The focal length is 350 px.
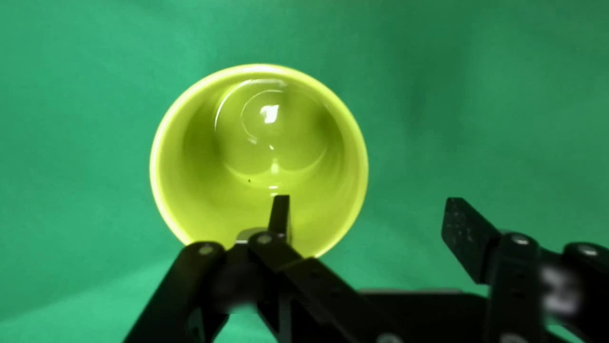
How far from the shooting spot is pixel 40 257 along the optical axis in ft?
0.827

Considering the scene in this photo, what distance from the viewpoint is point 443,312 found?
8.8 cm

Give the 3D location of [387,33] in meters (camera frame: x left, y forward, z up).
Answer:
(-0.050, 0.217, 0.087)

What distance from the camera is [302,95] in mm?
216

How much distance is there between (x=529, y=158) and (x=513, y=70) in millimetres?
62

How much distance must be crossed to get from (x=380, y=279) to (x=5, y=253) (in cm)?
27.3

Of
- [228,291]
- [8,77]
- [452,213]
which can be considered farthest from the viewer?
[8,77]

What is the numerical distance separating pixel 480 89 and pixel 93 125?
0.252 metres

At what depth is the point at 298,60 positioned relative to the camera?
22.0cm

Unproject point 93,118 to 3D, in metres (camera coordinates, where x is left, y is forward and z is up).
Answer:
(0.138, 0.226, 0.035)

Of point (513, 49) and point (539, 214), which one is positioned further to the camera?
point (539, 214)

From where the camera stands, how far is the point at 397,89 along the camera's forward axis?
226 mm

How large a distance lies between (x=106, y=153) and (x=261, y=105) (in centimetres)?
11.0

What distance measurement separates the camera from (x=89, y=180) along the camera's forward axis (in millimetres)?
237

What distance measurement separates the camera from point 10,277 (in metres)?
0.256

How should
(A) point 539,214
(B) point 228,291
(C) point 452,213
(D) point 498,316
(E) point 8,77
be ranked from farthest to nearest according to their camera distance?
1. (A) point 539,214
2. (E) point 8,77
3. (C) point 452,213
4. (B) point 228,291
5. (D) point 498,316

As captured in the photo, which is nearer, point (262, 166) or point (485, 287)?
point (262, 166)

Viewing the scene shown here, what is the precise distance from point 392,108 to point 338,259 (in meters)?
0.116

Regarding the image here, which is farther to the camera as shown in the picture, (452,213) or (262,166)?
(262,166)

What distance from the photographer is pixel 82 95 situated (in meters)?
0.221

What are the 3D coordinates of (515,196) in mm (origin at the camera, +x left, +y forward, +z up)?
(-149, 249, -17)

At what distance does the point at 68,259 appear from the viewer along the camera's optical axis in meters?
0.253

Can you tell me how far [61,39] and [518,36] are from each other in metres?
0.282
